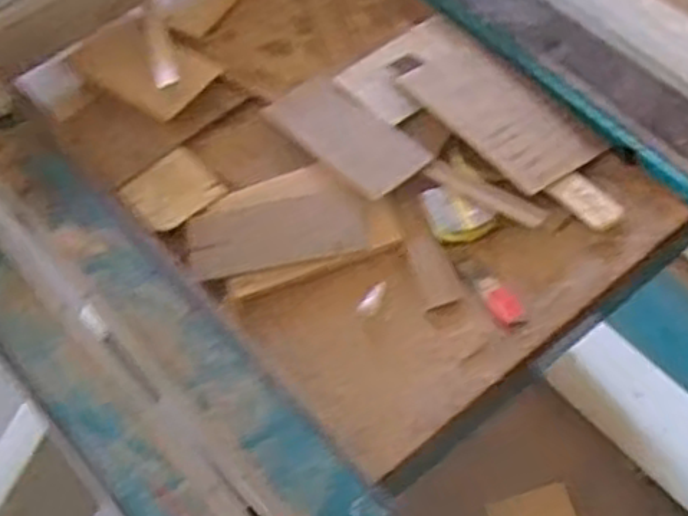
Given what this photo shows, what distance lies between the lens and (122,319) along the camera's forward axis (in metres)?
0.722

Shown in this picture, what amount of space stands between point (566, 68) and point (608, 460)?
2.675 feet

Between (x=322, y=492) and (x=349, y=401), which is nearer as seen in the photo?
(x=322, y=492)

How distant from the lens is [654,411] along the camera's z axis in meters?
1.242

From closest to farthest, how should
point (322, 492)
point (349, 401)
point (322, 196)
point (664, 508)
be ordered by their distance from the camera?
point (322, 492) → point (349, 401) → point (322, 196) → point (664, 508)

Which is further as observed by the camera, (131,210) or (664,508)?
(664,508)

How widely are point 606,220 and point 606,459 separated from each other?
31.18 inches

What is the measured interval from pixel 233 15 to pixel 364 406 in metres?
0.423

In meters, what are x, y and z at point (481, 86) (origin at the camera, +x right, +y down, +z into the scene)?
(0.125, -0.149, 0.823)

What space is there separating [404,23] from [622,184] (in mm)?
264

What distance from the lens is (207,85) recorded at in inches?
34.09

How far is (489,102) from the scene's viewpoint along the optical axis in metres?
0.810

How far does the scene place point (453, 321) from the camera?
0.716 metres

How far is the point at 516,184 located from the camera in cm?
76.5

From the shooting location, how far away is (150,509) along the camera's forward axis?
0.641 meters

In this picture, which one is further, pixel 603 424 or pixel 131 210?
pixel 603 424

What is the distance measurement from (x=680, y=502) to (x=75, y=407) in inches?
39.61

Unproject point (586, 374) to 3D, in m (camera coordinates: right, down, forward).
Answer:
(0.370, 0.177, 1.338)

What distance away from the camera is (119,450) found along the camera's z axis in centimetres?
67.1

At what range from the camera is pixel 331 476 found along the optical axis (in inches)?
24.87

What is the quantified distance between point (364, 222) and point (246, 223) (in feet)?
0.336

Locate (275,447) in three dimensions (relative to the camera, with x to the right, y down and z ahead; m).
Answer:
(-0.048, 0.137, 0.645)

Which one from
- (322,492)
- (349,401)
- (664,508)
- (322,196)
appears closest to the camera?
(322,492)
